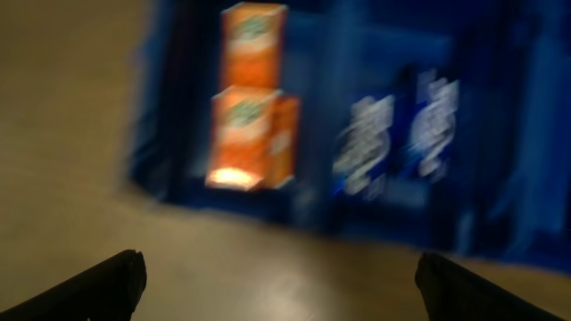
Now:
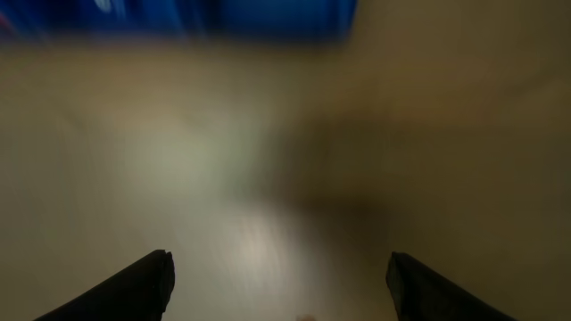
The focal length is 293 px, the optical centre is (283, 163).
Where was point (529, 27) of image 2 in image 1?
out of view
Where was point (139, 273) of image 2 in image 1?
on the gripper
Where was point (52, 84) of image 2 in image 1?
[263, 240]
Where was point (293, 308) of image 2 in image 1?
out of view
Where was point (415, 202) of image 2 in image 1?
out of view
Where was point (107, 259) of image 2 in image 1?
out of view
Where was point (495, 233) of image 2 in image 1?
out of view
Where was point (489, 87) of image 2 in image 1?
out of view
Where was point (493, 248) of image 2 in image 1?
out of view
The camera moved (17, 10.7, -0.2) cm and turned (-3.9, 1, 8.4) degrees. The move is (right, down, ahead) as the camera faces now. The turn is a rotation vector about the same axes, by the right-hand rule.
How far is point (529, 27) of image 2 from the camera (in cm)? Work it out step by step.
Same point in image 1: out of view, so can't triangulate
Depth by eye ≈ 21.8 cm
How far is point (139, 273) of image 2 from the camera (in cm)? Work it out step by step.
Same point in image 1: it moves with the camera, so can't triangulate
Depth by eye ≈ 7.8 cm
